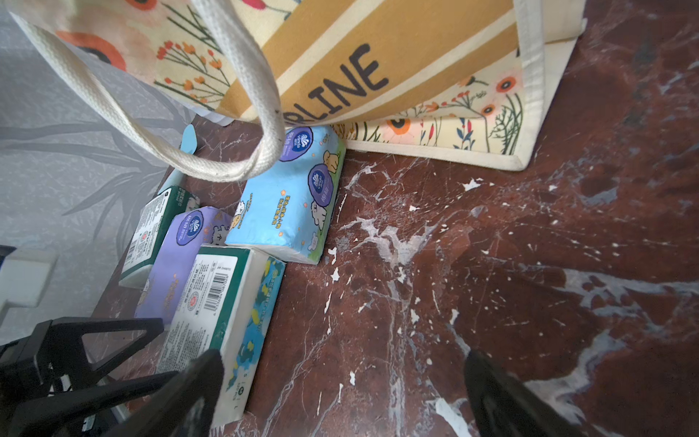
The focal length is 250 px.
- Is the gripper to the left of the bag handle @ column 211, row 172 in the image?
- no
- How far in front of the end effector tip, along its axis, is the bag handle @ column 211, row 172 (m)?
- Approx. 0.111 m.
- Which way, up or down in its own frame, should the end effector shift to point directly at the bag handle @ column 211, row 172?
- Up.
